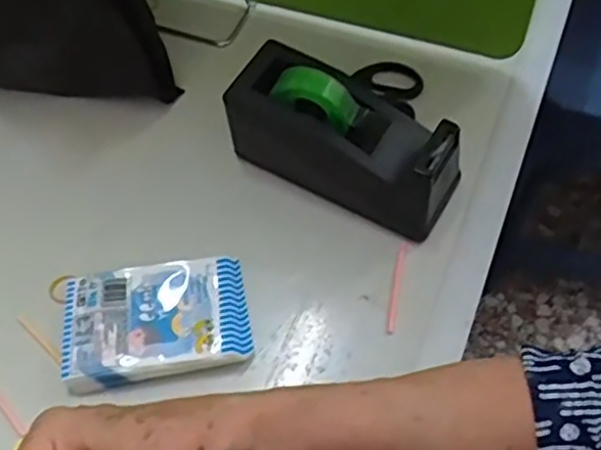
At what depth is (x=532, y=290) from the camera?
1120mm

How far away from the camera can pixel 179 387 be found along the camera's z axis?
41.6 centimetres

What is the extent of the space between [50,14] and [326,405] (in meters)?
0.299

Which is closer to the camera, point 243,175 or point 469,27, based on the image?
point 243,175

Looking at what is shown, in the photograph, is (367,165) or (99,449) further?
(367,165)

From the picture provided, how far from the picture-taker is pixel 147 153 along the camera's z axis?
0.503m

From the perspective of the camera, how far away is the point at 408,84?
51.6cm

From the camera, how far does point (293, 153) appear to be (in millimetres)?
452

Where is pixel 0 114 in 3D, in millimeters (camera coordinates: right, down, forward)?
(-227, -84, 523)

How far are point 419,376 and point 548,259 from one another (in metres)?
0.818

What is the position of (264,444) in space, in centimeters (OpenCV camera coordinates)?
(-1.6, 10.0, 31.3)

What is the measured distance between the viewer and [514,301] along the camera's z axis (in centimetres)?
110.5

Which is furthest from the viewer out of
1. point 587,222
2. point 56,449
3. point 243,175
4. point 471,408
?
point 587,222

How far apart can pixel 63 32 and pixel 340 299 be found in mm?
250

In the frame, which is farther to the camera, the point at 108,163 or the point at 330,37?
the point at 330,37

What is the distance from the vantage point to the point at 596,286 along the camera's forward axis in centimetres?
110.8

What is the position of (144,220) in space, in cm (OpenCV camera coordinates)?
(-11.3, -0.3, 50.2)

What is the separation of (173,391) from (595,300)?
0.888 meters

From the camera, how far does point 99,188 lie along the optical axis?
1.659 ft

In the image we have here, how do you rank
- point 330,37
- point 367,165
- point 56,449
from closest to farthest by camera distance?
point 56,449 → point 367,165 → point 330,37

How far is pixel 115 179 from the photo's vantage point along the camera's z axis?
0.505 m

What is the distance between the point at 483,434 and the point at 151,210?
28.5 centimetres

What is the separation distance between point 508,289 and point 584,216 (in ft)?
0.635
